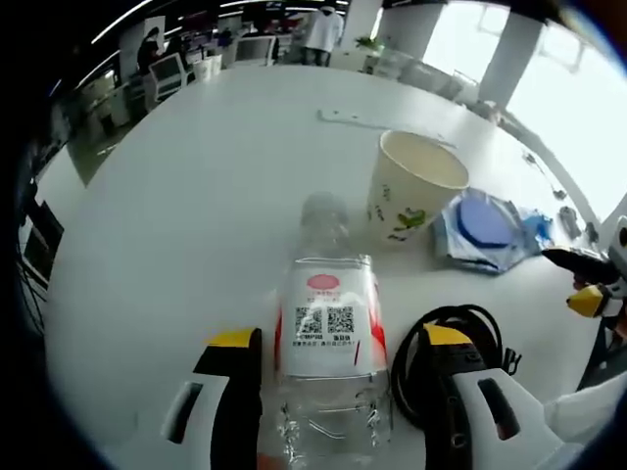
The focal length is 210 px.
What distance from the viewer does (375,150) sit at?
26.6cm

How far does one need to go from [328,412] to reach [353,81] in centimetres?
72.6

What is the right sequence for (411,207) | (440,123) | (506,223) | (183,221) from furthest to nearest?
(440,123)
(506,223)
(183,221)
(411,207)

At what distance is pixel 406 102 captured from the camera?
0.473 metres

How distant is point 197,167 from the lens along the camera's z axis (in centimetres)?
19.7

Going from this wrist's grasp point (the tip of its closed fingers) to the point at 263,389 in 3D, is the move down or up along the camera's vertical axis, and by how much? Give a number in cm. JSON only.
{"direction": "down", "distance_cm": 4.3}

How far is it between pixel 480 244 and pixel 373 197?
5.65 inches

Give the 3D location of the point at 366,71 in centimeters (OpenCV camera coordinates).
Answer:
(46.8, -240.4, 219.8)

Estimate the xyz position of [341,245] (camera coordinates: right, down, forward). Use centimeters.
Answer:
(0.6, 0.3, 17.0)

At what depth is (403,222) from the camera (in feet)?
0.474

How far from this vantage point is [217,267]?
0.461ft

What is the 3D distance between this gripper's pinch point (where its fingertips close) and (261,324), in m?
0.046

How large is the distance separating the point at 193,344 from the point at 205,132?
291 mm

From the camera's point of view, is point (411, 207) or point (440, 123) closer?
point (411, 207)

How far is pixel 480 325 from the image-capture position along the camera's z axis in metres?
0.136

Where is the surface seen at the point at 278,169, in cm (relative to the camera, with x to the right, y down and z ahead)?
(-5.9, -7.7, 21.0)

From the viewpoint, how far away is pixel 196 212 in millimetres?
163

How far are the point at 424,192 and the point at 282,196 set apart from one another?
12.8 cm

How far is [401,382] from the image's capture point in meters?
0.108

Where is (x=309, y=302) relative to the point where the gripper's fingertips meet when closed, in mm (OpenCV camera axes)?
(-8, -24, -37)

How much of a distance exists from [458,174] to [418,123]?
13.18 inches

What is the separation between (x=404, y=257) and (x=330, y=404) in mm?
135

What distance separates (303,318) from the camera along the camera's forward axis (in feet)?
0.273

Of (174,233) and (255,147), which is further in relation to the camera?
(255,147)

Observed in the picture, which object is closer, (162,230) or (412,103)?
(162,230)

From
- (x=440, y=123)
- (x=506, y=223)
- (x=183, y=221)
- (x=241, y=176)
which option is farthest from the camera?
(x=440, y=123)

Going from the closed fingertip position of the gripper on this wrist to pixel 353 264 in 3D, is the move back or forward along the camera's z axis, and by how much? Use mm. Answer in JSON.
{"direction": "back", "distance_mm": 22}
